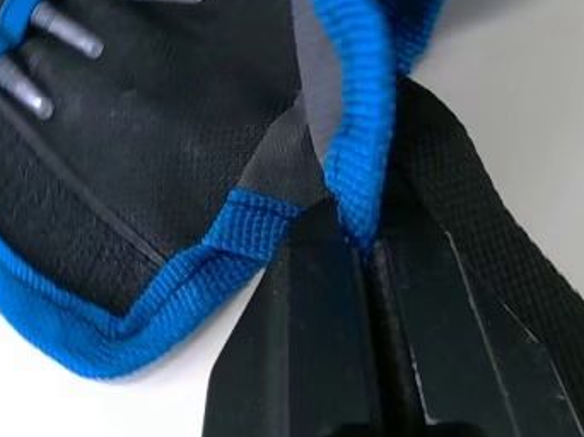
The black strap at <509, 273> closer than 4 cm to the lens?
No.
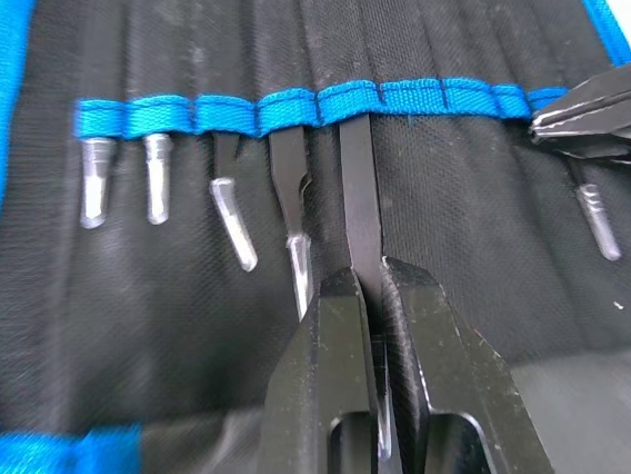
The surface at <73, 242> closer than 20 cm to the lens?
Yes.
